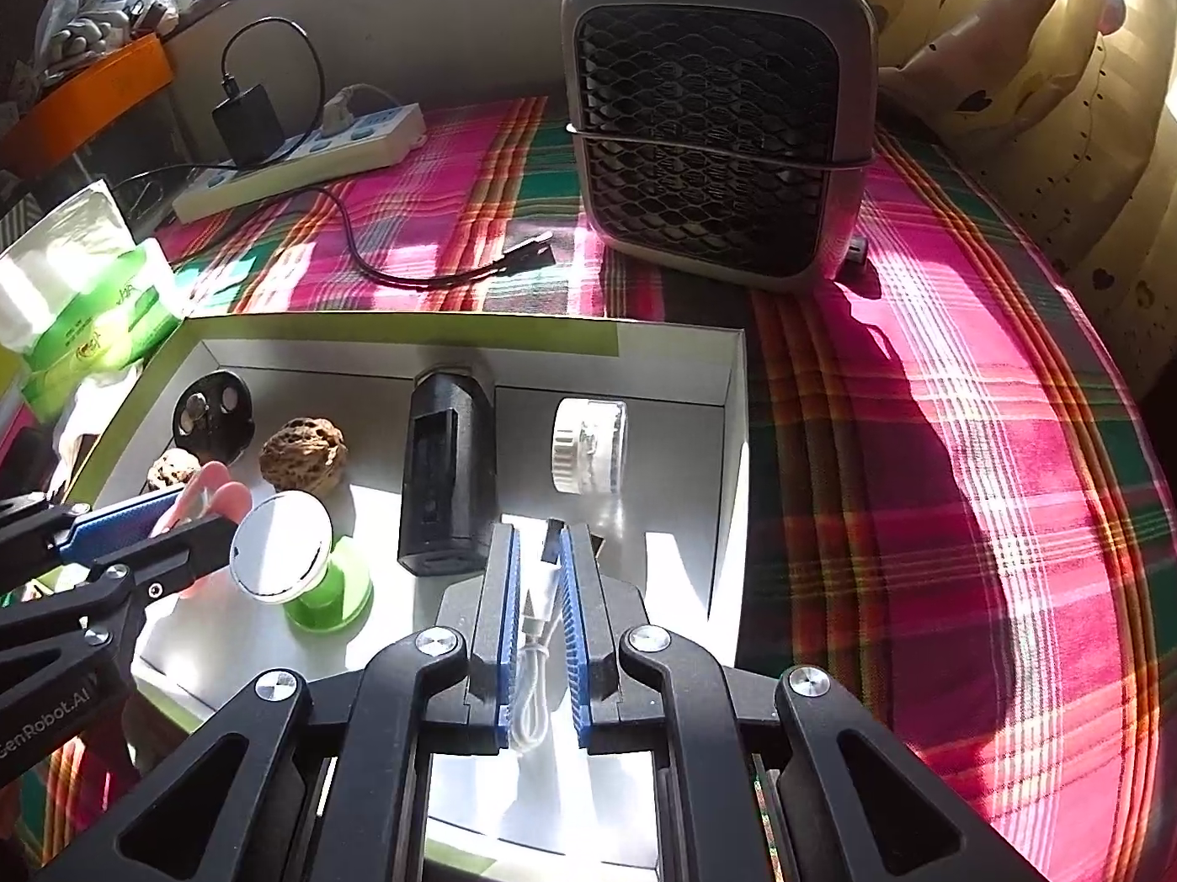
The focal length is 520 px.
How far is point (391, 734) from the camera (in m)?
0.057
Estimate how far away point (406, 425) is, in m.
0.183
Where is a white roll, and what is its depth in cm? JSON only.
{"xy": [588, 447], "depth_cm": 13.5}
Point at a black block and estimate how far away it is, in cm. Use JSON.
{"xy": [445, 485], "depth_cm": 14.1}
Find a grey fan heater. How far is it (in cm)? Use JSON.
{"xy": [715, 123], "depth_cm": 14.7}
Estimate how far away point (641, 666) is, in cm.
7.4
